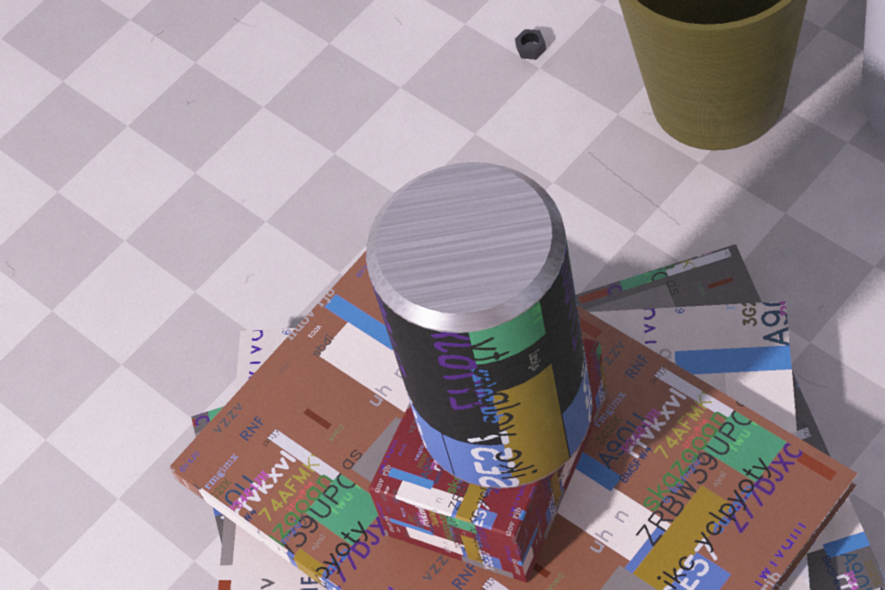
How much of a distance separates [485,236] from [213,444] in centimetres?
21.2

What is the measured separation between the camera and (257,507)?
788mm

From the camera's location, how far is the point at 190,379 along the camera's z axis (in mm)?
869

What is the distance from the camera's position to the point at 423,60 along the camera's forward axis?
0.94 m

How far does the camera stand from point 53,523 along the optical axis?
84.1 cm

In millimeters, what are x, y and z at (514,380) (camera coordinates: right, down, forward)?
(24, 29, 661)

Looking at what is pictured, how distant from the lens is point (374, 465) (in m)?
0.79

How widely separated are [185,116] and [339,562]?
0.27 m

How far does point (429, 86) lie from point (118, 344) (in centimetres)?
19.2

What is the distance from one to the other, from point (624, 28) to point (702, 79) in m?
0.11

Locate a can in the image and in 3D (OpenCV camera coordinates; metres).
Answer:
(483,322), at (0.013, 0.009, 0.629)

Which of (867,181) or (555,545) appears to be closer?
(555,545)

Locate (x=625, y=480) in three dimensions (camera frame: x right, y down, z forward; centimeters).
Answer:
(7.2, 7.3, 77.2)

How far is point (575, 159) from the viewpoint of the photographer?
90.2cm

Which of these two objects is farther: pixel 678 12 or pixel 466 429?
pixel 678 12

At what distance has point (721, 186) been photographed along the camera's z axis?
0.88 meters

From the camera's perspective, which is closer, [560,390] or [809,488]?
[560,390]

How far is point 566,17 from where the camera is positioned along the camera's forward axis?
3.107 feet
